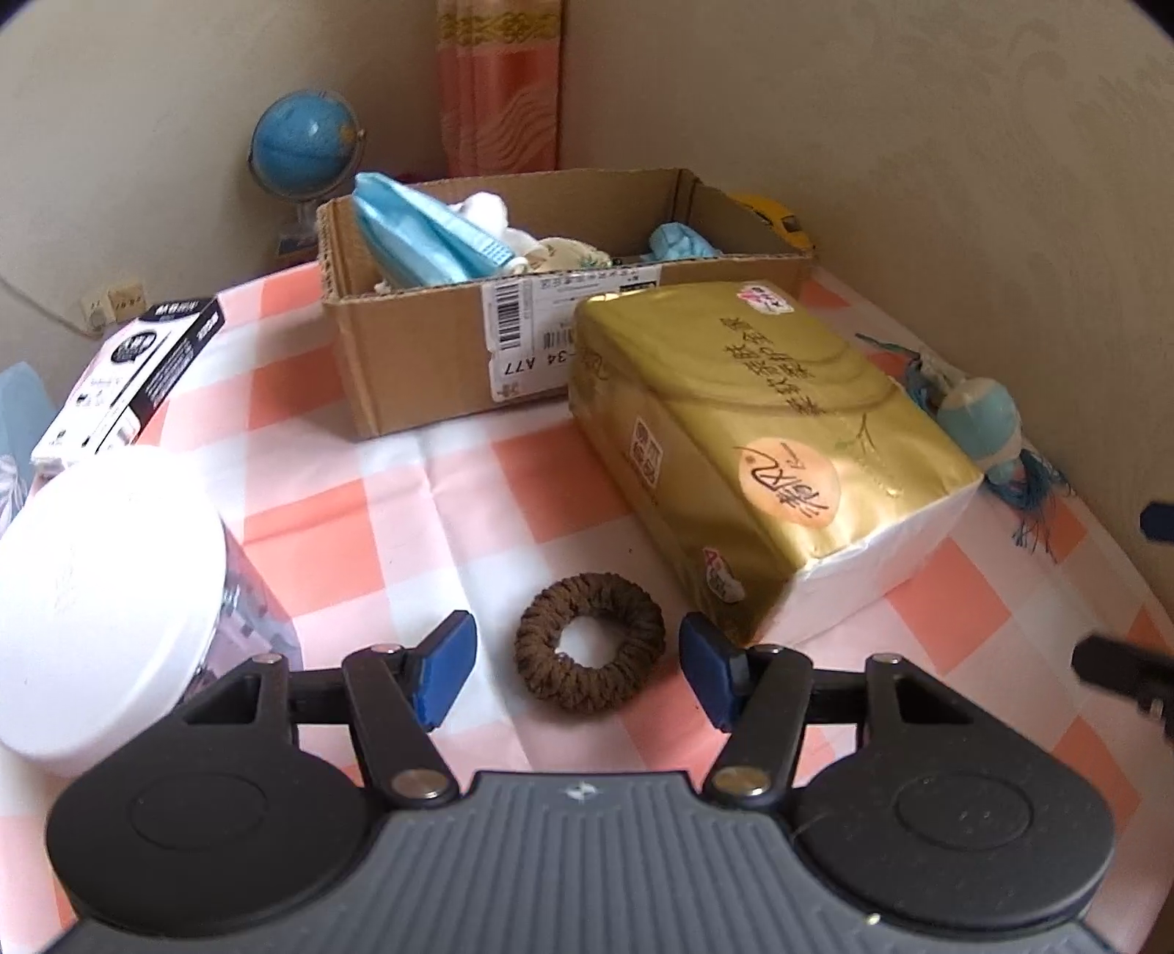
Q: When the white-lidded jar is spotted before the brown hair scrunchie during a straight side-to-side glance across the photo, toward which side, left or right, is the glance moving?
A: right
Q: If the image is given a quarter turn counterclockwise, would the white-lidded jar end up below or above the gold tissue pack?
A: below
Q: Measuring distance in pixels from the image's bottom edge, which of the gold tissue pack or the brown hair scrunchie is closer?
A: the brown hair scrunchie
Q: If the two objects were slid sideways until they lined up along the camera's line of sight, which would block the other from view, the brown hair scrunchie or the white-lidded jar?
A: the white-lidded jar
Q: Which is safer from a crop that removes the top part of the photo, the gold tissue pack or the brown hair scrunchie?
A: the brown hair scrunchie
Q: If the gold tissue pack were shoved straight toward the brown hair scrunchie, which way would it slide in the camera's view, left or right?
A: left
